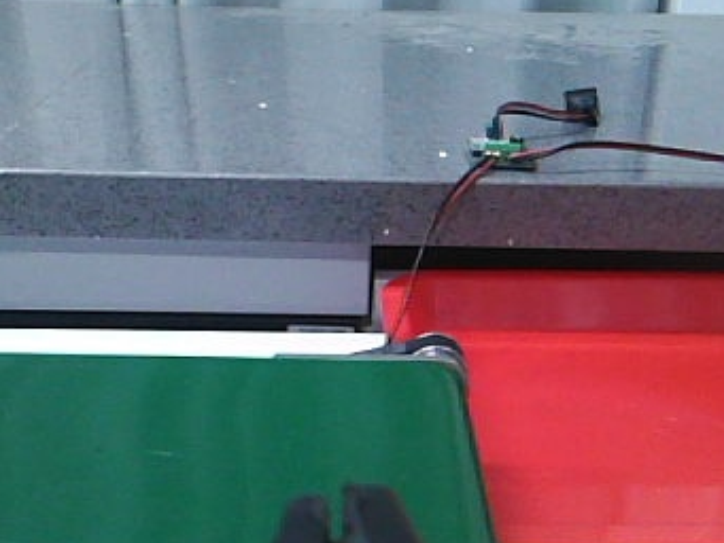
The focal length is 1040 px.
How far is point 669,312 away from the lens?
1.974 feet

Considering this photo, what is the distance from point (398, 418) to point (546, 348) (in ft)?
0.76

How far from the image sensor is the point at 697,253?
600mm

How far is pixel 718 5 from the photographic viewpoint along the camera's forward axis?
116.3 cm

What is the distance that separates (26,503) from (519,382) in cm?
29.6

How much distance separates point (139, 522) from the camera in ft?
1.05

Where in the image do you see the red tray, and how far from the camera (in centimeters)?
(720, 410), 53.3 centimeters

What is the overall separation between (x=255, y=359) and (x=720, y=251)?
29.6 cm

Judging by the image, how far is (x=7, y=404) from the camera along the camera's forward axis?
0.38m

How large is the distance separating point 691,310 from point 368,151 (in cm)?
20.6

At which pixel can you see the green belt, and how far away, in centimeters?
(43,474), 34.1 centimeters

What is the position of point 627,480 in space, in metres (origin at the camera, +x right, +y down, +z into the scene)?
(0.119, 0.094, 0.472)

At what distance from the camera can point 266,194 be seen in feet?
1.86

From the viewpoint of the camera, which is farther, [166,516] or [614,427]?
[614,427]

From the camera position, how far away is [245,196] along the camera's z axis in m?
0.57

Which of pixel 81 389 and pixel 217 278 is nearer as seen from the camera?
pixel 81 389

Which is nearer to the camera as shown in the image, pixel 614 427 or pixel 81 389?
pixel 81 389

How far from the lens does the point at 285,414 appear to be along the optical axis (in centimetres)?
38.0

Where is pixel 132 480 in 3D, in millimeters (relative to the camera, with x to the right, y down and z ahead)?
(-75, 69, 340)
